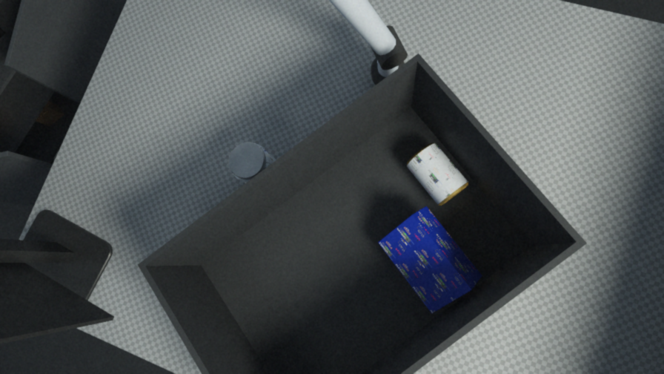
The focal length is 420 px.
**Please give distance of the can at pixel x=436, y=174 from the monitor at pixel x=39, y=294.**
About 75.9 cm, straight-line.

**Please give distance of the box at pixel x=430, y=260 from the jar at pixel x=248, y=160.**
About 40.0 cm, straight-line.

**Please give distance of pixel x=152, y=73 from pixel x=19, y=142.**
About 88.8 cm, straight-line.

